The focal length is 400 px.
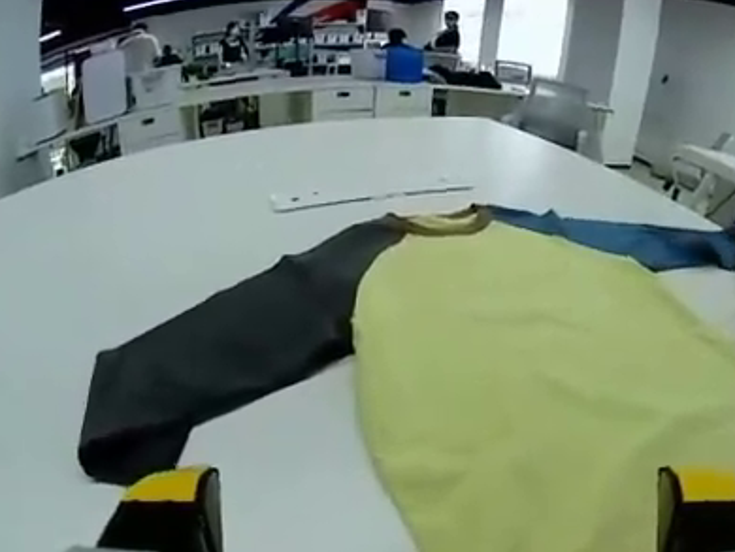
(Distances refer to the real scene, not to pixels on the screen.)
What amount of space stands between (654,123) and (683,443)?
5.34m

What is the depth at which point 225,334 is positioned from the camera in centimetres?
29.5

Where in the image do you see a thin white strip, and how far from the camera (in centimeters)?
(370,198), 53.4 centimeters

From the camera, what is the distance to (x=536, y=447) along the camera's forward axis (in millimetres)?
201

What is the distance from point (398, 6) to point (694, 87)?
4970 millimetres

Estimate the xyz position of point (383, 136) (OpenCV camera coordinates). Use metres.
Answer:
(0.029, -0.317, 0.868)

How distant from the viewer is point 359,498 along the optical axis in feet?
0.60

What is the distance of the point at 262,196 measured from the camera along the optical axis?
54.9cm

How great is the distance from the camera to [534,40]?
185.78 inches

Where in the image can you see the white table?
(4, 372)

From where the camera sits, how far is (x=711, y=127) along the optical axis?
3067 millimetres

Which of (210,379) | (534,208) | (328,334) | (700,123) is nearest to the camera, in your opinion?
(210,379)

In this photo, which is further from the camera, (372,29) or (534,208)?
(372,29)

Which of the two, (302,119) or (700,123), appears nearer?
(302,119)

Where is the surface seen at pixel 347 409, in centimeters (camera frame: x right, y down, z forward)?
(-1.4, 8.2, 23.7)

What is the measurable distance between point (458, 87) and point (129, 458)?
8.956 ft

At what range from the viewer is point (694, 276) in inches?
14.63

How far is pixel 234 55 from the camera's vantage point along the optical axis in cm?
445.4

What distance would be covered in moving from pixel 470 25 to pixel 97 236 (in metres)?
7.05
